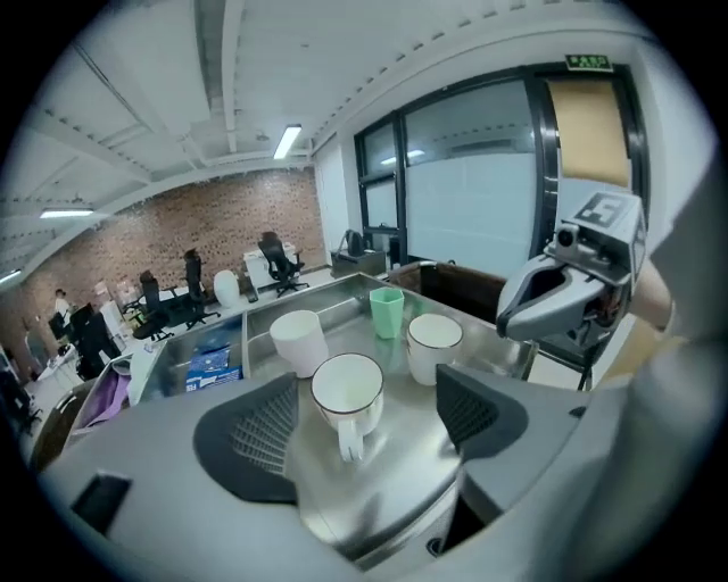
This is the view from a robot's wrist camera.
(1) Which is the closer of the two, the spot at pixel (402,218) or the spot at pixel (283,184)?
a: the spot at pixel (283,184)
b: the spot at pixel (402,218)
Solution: b: the spot at pixel (402,218)
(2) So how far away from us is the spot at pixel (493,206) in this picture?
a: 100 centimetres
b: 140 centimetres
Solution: b: 140 centimetres
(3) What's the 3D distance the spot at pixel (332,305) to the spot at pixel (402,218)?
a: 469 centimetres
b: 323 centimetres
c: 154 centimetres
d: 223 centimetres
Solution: d: 223 centimetres
